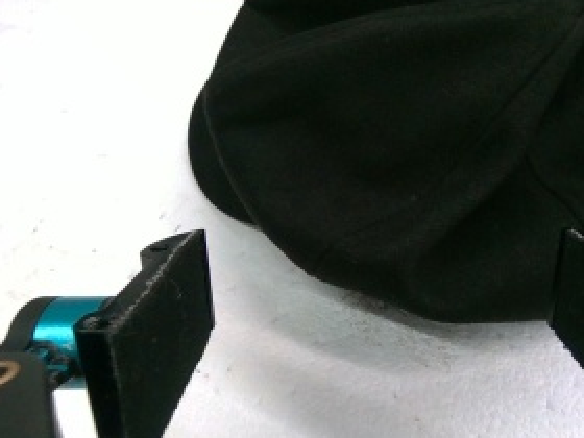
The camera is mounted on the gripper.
Query: ok so the spot at pixel (65, 255) and the spot at pixel (320, 222), which one is further away from the camera in this shot
1. the spot at pixel (65, 255)
2. the spot at pixel (320, 222)
Result: 1
Query: I'd like the distance from the camera to the cap near (455, 128).
1. 11 centimeters
2. 15 centimeters
3. 23 centimeters
4. 7 centimeters
Result: 2
Query: What depth would a depth sensor at the camera report for the spot at pixel (78, 3)?
1. 16 centimeters
2. 49 centimeters
3. 85 centimeters
4. 28 centimeters
Result: 2
Query: How far does the spot at pixel (17, 124) lie from the point of view of this shot?
1. 6 centimeters
2. 19 centimeters
3. 35 centimeters
4. 11 centimeters
Result: 3
